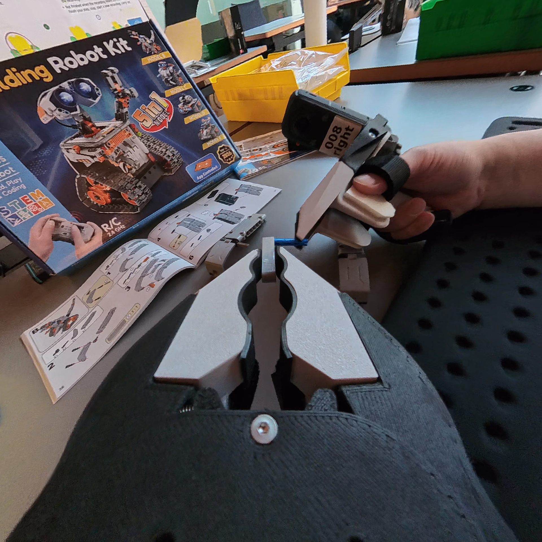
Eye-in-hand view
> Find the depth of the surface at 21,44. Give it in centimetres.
31.6 cm.
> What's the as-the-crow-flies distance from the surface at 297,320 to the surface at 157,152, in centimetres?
35.7 cm.
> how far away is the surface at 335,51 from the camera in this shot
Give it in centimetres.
55.2 cm.
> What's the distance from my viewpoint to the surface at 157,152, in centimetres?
33.0 cm.
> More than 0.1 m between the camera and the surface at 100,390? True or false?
False.
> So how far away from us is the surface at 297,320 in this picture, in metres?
0.083 m.
